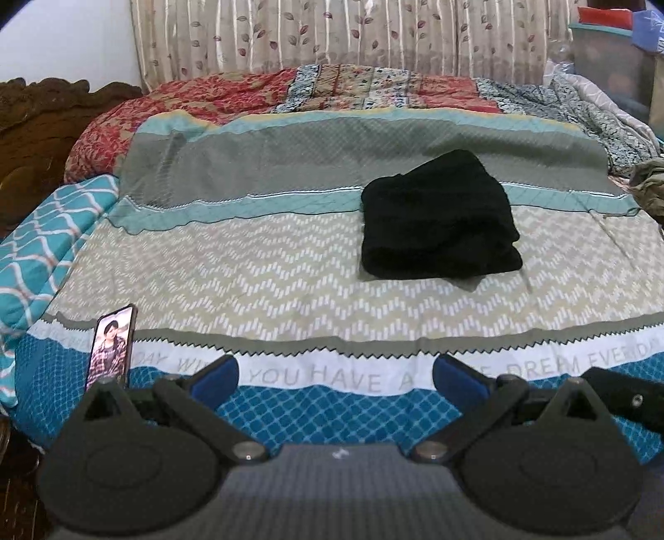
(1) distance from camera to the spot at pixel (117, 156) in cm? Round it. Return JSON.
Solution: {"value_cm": 63}
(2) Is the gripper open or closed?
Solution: It is open.
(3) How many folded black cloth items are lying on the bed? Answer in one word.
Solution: One
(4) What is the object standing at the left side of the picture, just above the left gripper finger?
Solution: It is a phone with a picture on its screen.
